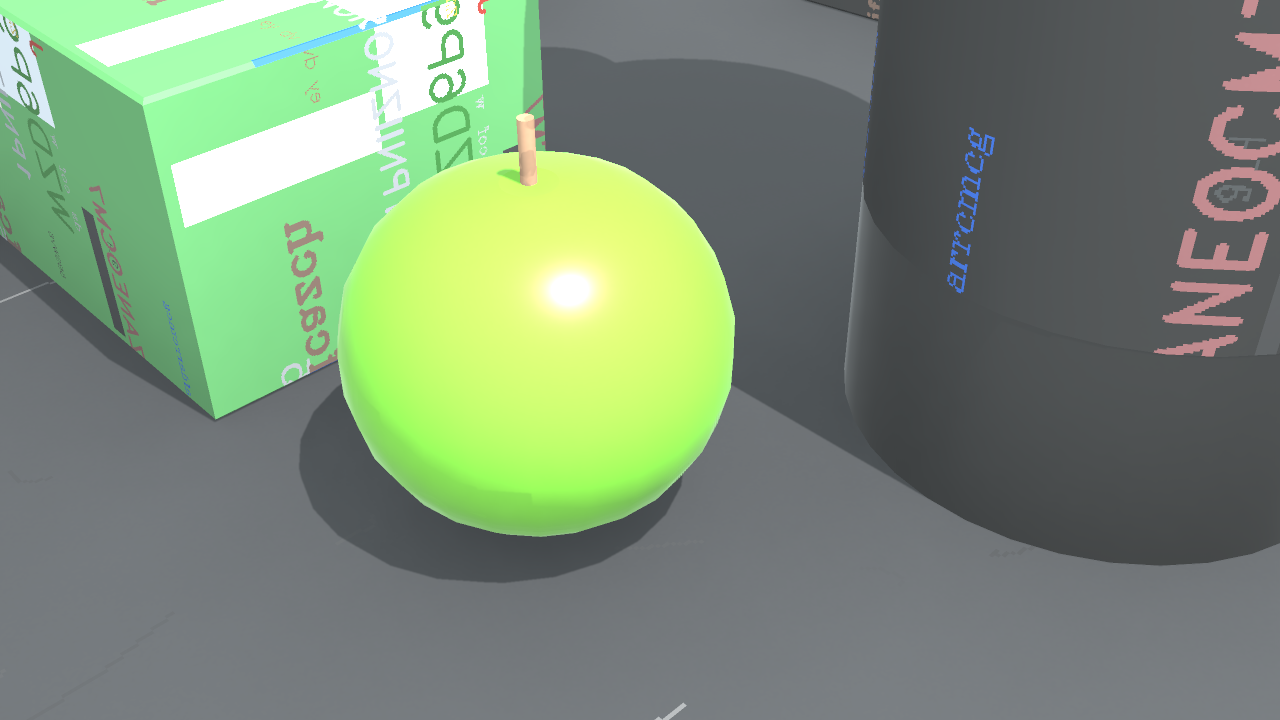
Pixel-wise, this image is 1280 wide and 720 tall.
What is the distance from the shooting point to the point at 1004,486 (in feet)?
0.72

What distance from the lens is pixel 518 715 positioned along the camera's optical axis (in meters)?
0.20

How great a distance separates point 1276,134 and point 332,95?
0.14 m

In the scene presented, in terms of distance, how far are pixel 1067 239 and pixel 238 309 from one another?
13.7 centimetres

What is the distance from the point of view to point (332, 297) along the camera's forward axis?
25.5 cm

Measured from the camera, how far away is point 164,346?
0.824ft

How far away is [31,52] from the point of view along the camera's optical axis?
0.781 feet

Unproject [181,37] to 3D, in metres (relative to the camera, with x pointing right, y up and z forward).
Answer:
(-0.075, 0.053, 0.231)

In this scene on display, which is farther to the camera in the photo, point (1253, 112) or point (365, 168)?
point (365, 168)

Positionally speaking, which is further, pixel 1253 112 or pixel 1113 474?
pixel 1113 474

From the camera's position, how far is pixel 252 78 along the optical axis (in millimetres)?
224

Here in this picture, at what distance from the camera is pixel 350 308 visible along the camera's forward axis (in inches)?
8.03

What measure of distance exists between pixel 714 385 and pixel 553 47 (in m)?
0.20

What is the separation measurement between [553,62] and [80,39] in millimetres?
159

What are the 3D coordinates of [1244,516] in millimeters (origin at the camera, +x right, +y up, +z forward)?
(92, -24, 214)

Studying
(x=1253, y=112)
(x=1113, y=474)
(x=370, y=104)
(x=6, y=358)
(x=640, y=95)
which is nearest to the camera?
(x=1253, y=112)

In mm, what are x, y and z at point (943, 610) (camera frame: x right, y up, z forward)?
(45, -38, 211)

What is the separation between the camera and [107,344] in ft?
0.88

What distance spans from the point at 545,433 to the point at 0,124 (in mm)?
143

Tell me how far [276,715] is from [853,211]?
169mm

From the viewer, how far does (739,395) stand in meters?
0.25

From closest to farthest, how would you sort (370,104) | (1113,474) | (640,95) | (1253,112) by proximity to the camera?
(1253,112), (1113,474), (370,104), (640,95)
